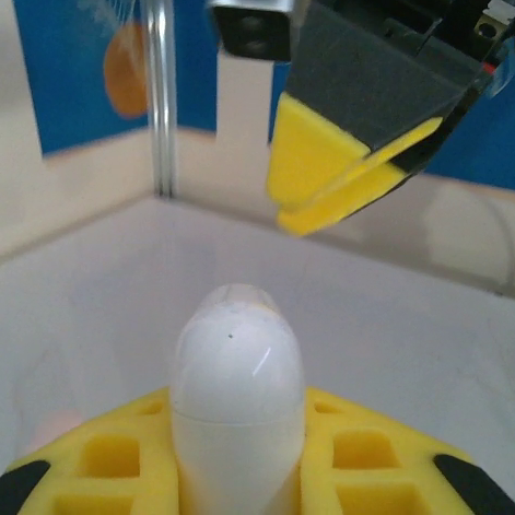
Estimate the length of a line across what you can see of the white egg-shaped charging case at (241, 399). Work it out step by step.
Real size ≈ 2.0 cm
Edge pixels: (171, 399), (304, 399)
Size in pixels = 304 - 171 = 133 px
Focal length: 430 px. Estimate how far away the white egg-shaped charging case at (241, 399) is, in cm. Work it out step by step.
Distance = focal length * real size / size in pixels = 430 * 2.0 / 133 = 6.5 cm
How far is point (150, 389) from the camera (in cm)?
42.7
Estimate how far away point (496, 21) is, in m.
0.138
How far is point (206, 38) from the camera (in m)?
0.762
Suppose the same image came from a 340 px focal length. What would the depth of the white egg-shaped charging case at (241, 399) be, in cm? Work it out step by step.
Distance = focal length * real size / size in pixels = 340 * 2.0 / 133 = 5.1 cm
